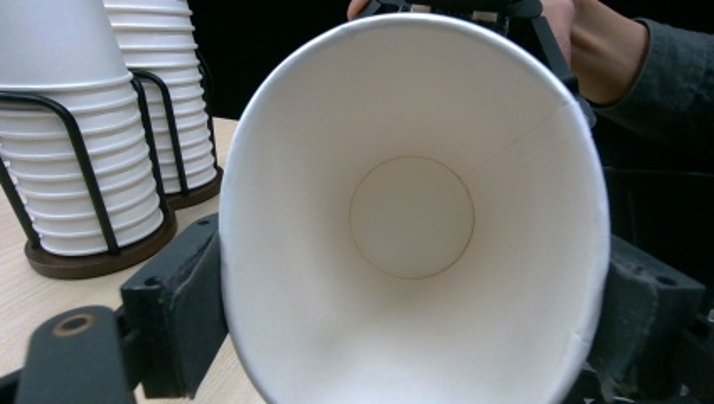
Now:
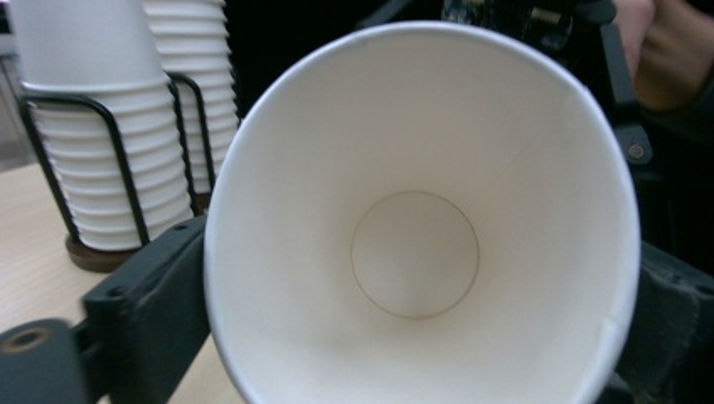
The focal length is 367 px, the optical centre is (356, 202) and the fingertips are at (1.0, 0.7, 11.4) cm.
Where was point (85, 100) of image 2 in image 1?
[40, 99]
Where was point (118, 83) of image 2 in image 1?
[77, 81]
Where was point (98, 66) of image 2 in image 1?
[55, 64]
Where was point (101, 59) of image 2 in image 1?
[58, 57]
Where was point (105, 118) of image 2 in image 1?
[63, 118]
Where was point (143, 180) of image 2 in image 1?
[108, 182]
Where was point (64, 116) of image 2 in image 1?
[18, 117]
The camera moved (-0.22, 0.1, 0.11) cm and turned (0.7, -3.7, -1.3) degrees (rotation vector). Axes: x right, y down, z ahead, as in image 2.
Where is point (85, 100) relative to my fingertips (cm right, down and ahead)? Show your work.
In image 1: (40, 99)
Lens distortion: small
Without the rotation = (40, 99) rotated by (-0.7, 3.7, 1.3) degrees = (82, 102)
Disparity in x = 82 − 85 = -3 px, too small to triangulate
Depth by eye ≈ 22.7 cm
Right of the camera ≈ -17.0 cm
Down from the camera ≈ -6.4 cm
Offset = (right, down, depth) − fingertips = (-17.0, -6.4, 22.7) − (1.0, 0.7, 11.4) = (-18.0, -7.1, 11.3) cm
Between the fingers? no
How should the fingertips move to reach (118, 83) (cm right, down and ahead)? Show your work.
In image 1: (77, 81)
Lens distortion: small
Without the rotation = (77, 81) rotated by (-0.7, 3.7, 1.3) degrees = (116, 85)
Disparity in x = 116 − 118 = -2 px, too small to triangulate
Depth by eye ≈ 23.8 cm
Right of the camera ≈ -15.6 cm
Down from the camera ≈ -7.8 cm
Offset = (right, down, depth) − fingertips = (-15.6, -7.8, 23.8) − (1.0, 0.7, 11.4) = (-16.6, -8.5, 12.4) cm
Between the fingers? no
